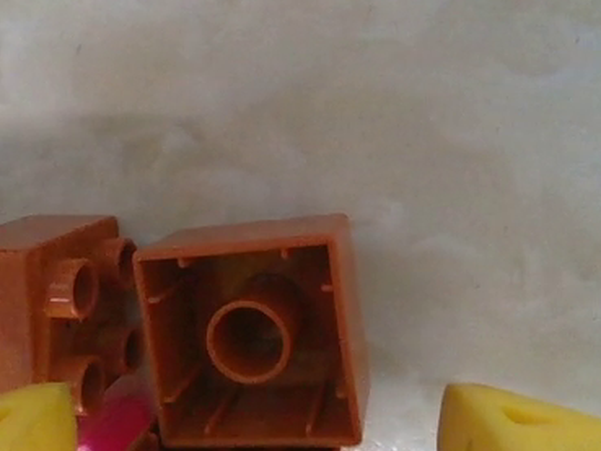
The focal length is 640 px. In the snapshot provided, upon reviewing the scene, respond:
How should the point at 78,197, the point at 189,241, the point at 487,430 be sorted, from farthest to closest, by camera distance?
the point at 78,197 > the point at 189,241 > the point at 487,430

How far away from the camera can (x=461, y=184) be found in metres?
0.111

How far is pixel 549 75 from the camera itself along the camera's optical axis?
0.345ft

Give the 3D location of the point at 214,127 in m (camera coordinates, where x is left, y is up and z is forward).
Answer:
(0.016, 0.018, 0.116)

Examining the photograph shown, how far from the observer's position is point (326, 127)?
0.113 metres

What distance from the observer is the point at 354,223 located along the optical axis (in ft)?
0.378

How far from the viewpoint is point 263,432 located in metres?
0.099

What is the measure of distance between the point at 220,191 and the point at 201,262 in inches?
0.61

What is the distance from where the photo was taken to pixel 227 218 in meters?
0.119

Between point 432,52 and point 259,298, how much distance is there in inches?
1.97

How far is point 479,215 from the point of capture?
11.1 centimetres

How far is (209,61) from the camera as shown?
0.114 metres

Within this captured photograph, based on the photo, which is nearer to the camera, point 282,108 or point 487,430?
point 487,430

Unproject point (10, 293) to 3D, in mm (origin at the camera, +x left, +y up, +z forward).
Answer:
(44, -10, 94)

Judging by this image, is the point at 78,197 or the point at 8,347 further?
the point at 78,197

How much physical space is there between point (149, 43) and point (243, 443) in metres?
0.071

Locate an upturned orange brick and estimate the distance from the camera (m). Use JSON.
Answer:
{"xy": [254, 339], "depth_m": 0.108}

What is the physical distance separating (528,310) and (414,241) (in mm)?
22
